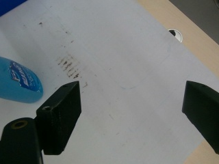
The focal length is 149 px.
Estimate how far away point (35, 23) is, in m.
0.40
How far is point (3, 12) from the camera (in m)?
0.40
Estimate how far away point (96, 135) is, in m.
0.34
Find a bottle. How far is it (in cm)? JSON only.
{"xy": [4, 82], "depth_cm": 23.1}
